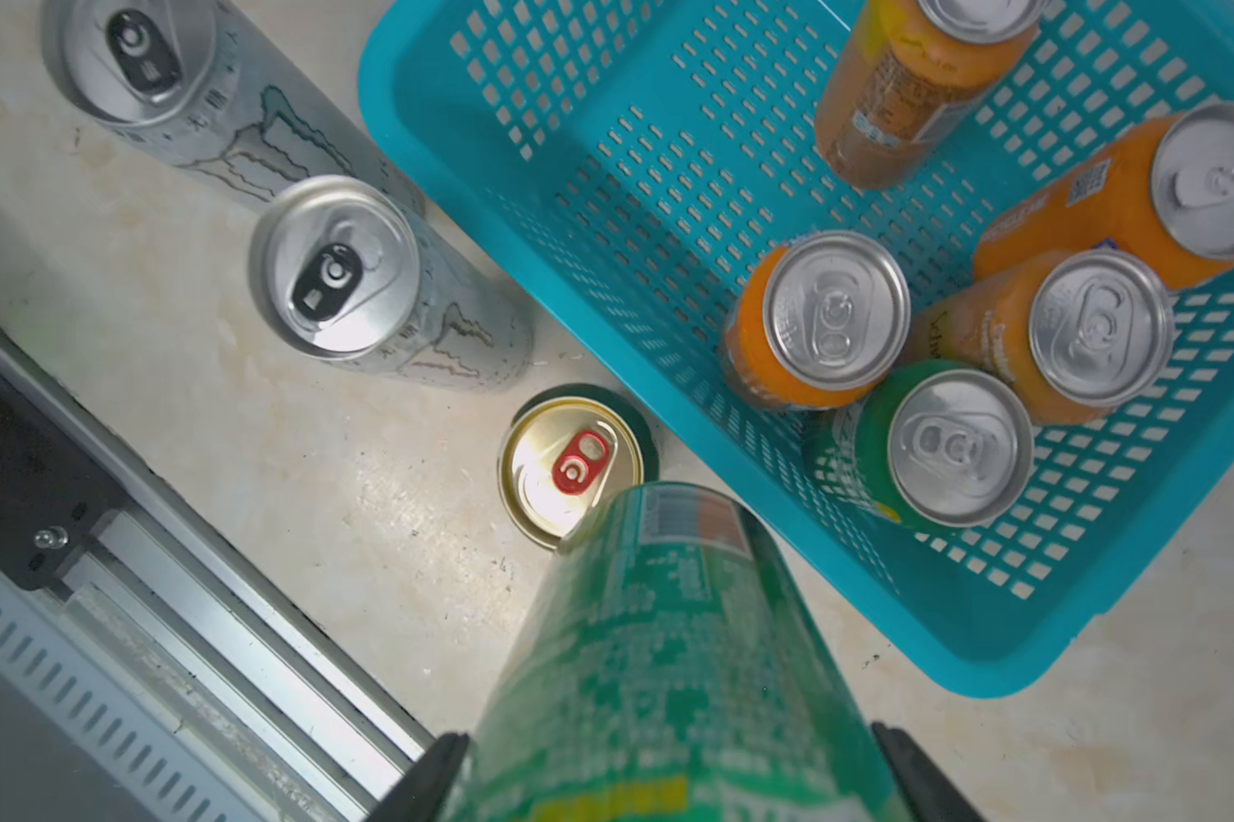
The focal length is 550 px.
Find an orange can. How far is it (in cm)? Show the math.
Pixel: (1183, 196)
Edges: (1095, 155), (1183, 289)
Size in the image = √((1183 - 1095)² + (289 - 155)²) = 160 px
Physical size ≈ 6.0 cm
Depth = focal length × physical size / size in the image = 550 × 6.0 / 160 = 20.6 cm
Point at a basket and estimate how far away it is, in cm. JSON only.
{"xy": [598, 60], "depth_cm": 28.7}
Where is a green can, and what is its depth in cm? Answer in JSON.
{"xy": [926, 452], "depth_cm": 20.6}
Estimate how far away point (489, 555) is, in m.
0.320
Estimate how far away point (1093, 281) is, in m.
0.205
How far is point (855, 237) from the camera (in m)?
0.202
